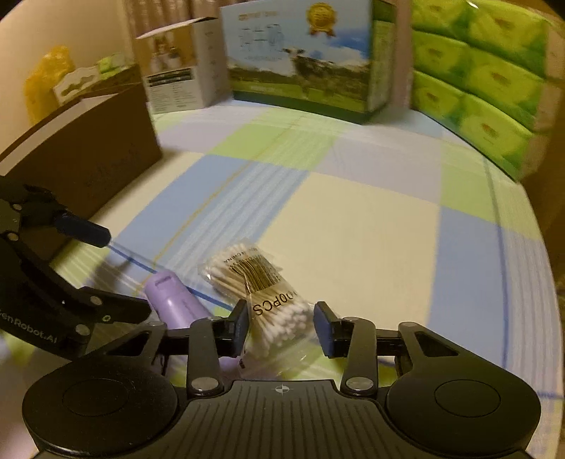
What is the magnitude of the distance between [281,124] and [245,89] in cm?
14.1

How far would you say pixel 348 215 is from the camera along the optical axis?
0.759 ft

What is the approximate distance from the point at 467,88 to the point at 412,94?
13.4cm

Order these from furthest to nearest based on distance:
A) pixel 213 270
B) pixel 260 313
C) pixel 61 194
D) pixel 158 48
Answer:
pixel 158 48 → pixel 61 194 → pixel 213 270 → pixel 260 313

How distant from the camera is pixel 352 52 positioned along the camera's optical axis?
10.92 inches

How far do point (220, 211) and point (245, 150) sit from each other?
0.368 feet

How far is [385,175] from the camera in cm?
26.7

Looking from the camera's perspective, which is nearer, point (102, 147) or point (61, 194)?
point (61, 194)

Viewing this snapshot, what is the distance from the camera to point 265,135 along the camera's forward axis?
1.124ft

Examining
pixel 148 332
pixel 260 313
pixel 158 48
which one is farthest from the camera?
pixel 158 48

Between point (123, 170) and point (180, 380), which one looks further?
point (123, 170)

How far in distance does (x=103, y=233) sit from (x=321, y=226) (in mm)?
192

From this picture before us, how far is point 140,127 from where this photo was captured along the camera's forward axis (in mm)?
278

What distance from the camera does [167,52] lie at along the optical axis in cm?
35.5

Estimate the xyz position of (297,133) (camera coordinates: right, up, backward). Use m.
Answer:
(0.022, 0.152, -0.340)

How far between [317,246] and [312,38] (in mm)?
305

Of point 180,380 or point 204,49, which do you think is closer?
point 180,380

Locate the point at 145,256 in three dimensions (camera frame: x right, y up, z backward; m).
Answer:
(-0.122, -0.011, -0.217)

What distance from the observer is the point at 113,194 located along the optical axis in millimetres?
283

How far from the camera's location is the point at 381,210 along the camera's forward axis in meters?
0.232

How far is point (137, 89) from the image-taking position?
0.247 metres

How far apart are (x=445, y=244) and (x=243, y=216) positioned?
185 millimetres

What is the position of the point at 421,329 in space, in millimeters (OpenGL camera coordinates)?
(50, -30, -81)
